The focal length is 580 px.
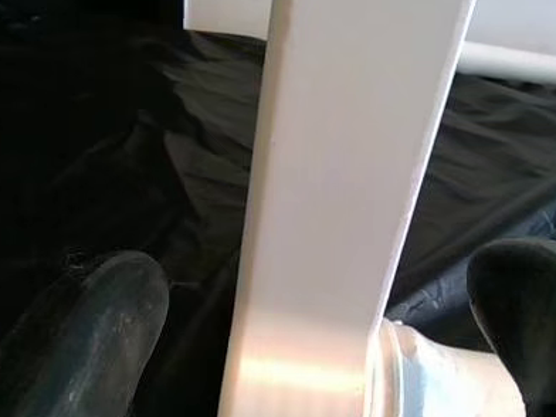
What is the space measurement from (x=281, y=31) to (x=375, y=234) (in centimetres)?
4.9

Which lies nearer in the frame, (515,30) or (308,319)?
(308,319)

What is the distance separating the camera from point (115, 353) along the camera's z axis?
7.5cm

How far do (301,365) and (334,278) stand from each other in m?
0.027

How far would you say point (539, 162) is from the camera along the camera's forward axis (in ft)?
1.336

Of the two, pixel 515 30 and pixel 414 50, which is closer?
pixel 414 50

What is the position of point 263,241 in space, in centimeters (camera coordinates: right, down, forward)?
(-0.3, 0.8, 13.5)

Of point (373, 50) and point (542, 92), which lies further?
point (542, 92)

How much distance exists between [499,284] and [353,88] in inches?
1.94

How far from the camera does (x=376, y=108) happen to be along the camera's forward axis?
0.395ft

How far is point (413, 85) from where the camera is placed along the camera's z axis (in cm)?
11.8

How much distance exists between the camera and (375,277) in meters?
0.136

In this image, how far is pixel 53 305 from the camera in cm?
7.1

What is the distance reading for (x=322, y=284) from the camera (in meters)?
0.137

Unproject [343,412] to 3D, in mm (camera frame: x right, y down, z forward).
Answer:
(17, 53, 147)

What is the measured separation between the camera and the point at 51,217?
0.287 m

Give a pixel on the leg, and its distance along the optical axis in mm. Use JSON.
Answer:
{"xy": [457, 414], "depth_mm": 155}

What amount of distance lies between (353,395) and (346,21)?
0.091 metres

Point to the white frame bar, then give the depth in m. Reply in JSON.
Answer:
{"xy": [366, 138], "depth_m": 0.123}
